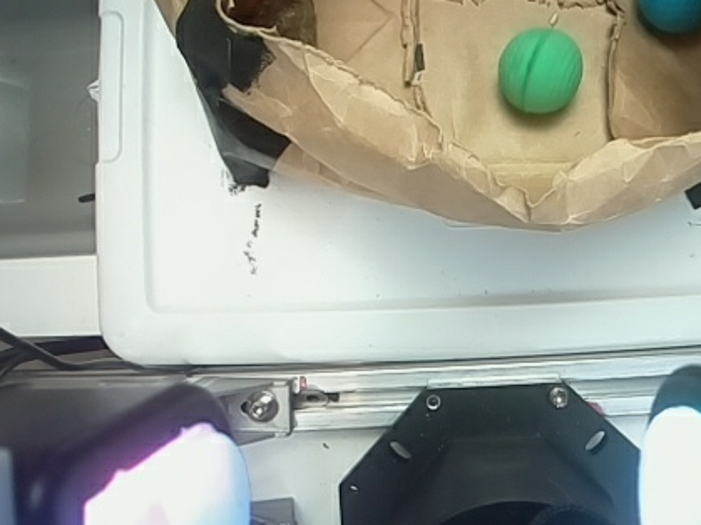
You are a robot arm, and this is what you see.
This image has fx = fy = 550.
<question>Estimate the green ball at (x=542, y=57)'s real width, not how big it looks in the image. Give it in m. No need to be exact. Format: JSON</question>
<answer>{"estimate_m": 0.04}</answer>
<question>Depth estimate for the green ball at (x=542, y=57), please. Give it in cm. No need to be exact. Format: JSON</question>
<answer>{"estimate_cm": 26}</answer>
